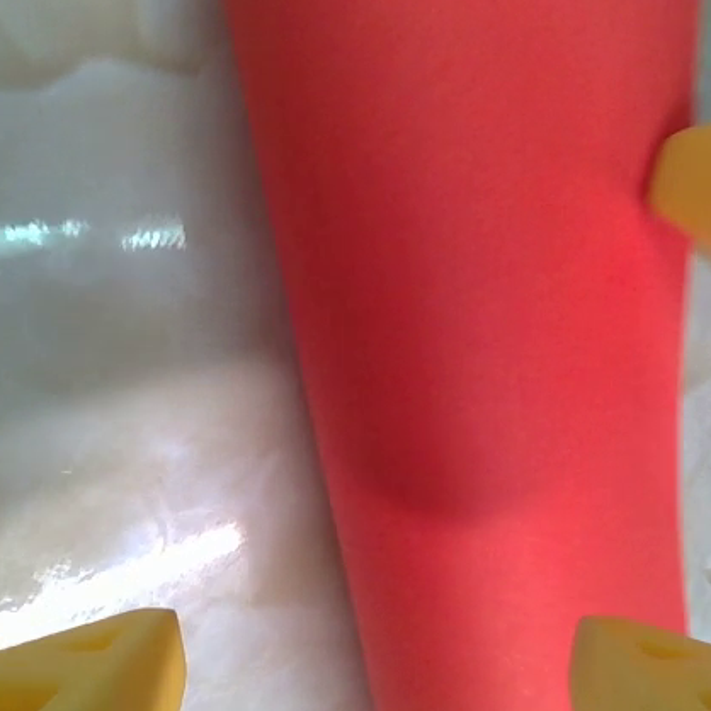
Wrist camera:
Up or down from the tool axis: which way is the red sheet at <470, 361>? up
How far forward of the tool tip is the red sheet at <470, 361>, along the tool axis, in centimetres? about 3.5 cm
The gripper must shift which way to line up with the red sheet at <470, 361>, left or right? right
